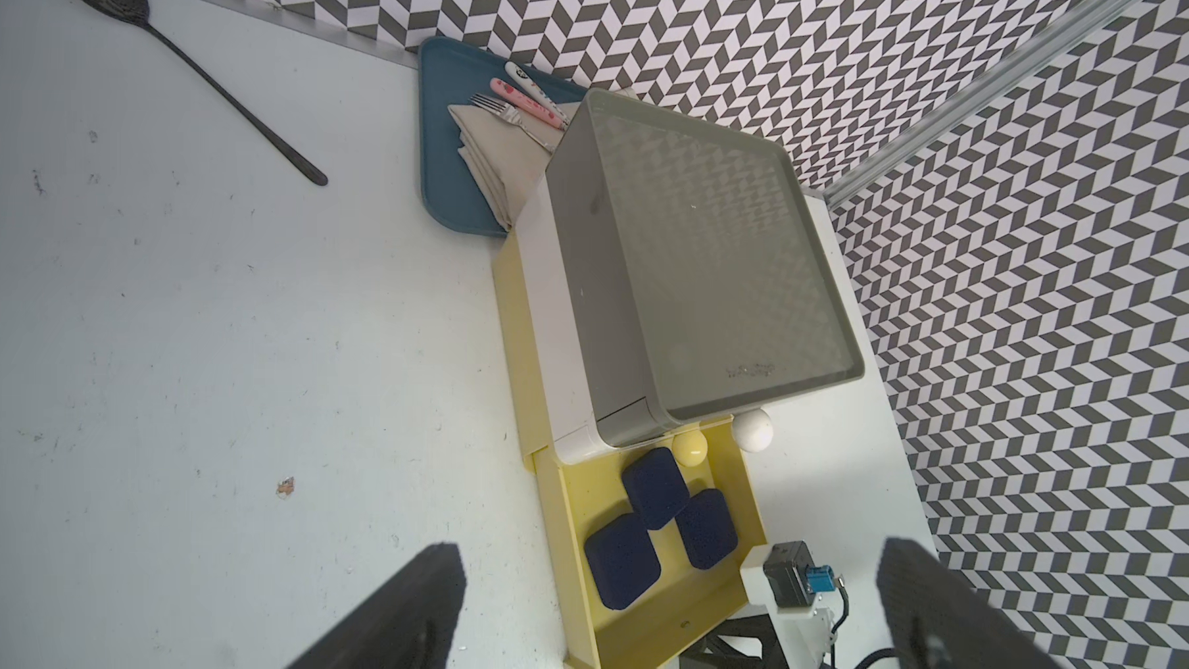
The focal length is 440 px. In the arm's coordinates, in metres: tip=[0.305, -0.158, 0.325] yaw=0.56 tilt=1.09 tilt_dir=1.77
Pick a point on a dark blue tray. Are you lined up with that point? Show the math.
Dark blue tray: at (444, 153)
Going straight down, the gripper lands at: (410, 564)
Gap right in the image ≈ -0.052 m (as if seen from straight overhead; perspective puts the point's pixel right of the landing spot)
Gap up in the image ≈ 0.333 m
Image right, in the arm's axes = (cos(yaw), sin(yaw)) = (cos(0.56), sin(0.56)) = (0.847, 0.531)
Image up, in the arm's axes = (-sin(yaw), cos(yaw)) = (-0.531, 0.847)
Move = gap right × image right + gap up × image up = -0.052 × (0.847, 0.531) + 0.333 × (-0.531, 0.847) = (-0.221, 0.254) m
New position = tip + move = (0.305, -0.158) + (-0.221, 0.254) = (0.084, 0.096) m
Length of the move = √((-0.221)² + 0.254²) = 0.337 m
Lined up (within 0.02 m)? 0.337 ≥ 0.02, so no
